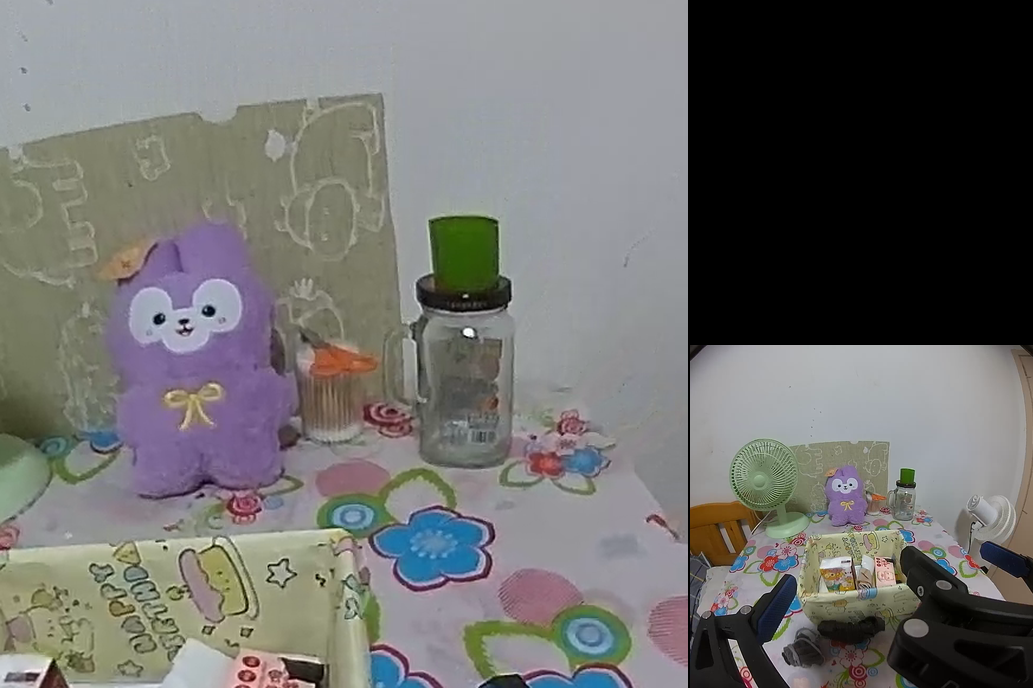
the purple plush toy near (196, 360)/pixel (2, 316) farther from lens: Pixel (2, 316)
depth at the green cap near (465, 252): 52.8 cm
camera-to-pixel (387, 368) distance: 69.8 cm
pixel (554, 511) z-depth: 50.9 cm
